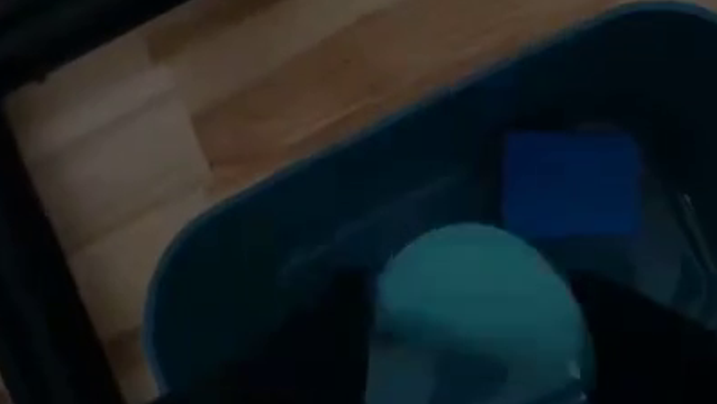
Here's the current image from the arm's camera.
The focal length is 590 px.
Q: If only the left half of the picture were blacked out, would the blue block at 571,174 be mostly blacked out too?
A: no
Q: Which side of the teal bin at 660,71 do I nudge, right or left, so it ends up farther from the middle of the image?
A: left
